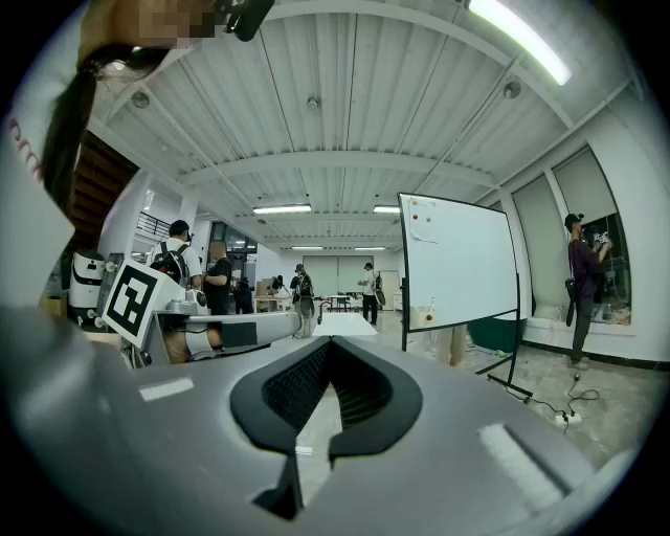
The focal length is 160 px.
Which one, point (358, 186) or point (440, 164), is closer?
point (440, 164)

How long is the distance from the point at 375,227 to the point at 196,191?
3.40m

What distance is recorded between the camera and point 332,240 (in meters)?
3.49

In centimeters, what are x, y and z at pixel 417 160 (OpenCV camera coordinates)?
(97.0, -125.8, 156.6)

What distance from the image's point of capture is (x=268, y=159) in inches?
61.30

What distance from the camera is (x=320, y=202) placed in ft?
8.84

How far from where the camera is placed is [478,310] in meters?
0.75

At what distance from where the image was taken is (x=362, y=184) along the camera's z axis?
7.231 feet

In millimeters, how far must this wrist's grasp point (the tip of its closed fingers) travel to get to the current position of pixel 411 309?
773

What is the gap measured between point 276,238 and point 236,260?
51.42 inches

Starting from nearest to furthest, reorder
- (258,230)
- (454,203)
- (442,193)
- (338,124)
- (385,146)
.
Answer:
(454,203)
(338,124)
(385,146)
(442,193)
(258,230)

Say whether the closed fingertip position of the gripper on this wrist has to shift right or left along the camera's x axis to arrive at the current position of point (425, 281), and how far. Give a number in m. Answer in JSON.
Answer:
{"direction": "right", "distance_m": 0.482}

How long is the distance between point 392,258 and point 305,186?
2.52m

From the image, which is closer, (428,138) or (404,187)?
(428,138)

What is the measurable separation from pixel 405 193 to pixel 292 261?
3.15m

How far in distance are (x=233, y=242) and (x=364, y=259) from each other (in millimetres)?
3296

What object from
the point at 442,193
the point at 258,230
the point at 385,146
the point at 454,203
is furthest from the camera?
the point at 258,230

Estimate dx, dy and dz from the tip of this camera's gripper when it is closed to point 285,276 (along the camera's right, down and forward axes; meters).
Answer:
(-1.193, 0.210, 3.524)

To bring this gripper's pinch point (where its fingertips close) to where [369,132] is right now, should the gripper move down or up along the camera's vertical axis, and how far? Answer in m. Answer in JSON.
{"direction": "up", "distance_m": 1.415}

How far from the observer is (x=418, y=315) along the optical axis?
0.74 meters

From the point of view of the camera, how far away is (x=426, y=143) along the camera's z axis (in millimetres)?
1354

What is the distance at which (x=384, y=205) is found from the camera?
2.37 m

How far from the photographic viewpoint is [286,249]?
3.63 metres

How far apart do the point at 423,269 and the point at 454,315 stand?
332 mm

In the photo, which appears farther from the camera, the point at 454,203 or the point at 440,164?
the point at 440,164

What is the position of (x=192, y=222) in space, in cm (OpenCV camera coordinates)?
(-213.3, -64.3, 182.1)

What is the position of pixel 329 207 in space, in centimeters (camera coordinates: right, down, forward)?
(-12.9, -109.6, 288.1)
